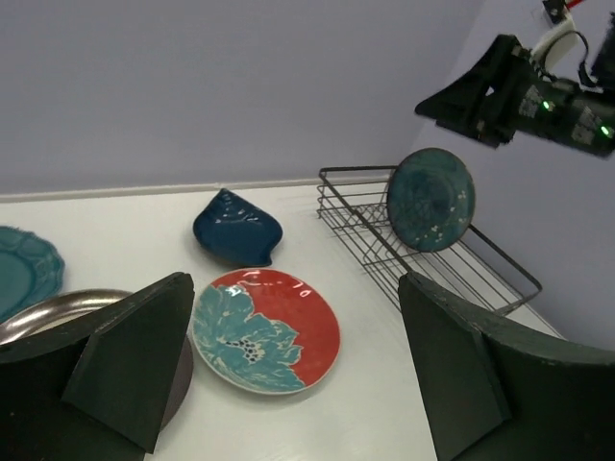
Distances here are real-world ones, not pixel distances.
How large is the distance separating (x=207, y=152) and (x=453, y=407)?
29.19 inches

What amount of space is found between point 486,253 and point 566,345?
3.051 feet

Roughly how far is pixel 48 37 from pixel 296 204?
503mm

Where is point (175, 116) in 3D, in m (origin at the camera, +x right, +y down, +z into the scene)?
(-0.246, -0.218, 0.683)

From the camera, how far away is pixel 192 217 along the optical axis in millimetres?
698

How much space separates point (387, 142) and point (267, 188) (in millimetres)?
378

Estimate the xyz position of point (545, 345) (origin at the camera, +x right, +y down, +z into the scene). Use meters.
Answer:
(0.048, 0.022, 0.075)

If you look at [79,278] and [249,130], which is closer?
[79,278]

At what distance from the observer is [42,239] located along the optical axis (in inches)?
20.89

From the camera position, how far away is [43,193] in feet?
2.094

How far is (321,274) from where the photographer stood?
2.223 feet

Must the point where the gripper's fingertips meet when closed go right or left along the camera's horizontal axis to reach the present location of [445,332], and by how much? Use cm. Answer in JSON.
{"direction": "right", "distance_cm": 4.3}

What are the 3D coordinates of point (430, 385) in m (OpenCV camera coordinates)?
(0.037, 0.046, 0.115)

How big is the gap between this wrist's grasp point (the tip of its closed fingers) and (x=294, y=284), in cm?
46.8

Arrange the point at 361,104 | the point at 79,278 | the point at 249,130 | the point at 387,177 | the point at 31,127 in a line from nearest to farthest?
the point at 79,278 < the point at 31,127 < the point at 249,130 < the point at 361,104 < the point at 387,177

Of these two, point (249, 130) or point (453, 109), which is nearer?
point (453, 109)

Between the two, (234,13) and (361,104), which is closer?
(234,13)

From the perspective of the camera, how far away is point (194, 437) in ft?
1.345

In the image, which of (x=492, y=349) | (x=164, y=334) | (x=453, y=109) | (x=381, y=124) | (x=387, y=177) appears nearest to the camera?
(x=492, y=349)

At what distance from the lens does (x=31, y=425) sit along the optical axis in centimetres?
6.5

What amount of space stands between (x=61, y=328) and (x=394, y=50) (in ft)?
2.916

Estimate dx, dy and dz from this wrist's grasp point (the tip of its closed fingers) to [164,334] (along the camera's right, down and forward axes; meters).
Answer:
(-0.042, 0.016, -0.027)

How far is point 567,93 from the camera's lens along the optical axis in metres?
0.363

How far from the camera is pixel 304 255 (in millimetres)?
702

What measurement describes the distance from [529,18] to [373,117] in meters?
0.376

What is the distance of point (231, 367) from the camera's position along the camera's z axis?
0.479 metres

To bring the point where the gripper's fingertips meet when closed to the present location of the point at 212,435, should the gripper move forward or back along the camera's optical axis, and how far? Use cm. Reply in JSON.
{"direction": "forward", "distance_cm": 26.8}
